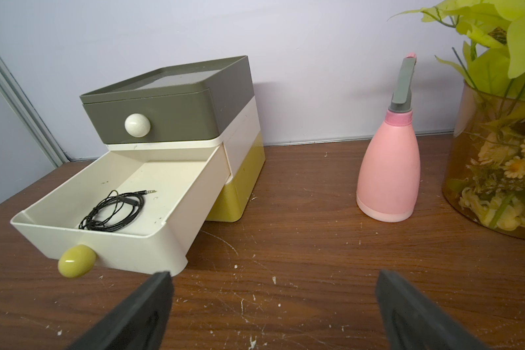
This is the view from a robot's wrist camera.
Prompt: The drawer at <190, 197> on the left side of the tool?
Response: Yep.

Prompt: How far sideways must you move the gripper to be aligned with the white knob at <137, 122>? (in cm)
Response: 17.2 centimeters left.

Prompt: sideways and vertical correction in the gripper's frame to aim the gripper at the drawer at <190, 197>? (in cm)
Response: 8.8 centimeters left, 6.0 centimeters down.

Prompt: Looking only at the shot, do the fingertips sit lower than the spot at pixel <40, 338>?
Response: Nope.

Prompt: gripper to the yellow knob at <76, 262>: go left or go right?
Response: Left.

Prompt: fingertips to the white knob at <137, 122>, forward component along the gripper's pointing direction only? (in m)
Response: 0.218 meters.

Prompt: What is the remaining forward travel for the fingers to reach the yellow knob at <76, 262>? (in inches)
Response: 3.6 inches.

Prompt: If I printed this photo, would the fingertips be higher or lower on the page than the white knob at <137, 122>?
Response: Lower.

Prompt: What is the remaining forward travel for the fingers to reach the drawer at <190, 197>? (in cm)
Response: 14.4 centimeters.

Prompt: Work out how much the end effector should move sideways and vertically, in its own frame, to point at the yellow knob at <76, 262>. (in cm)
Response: 19.2 centimeters left, 9.8 centimeters down.

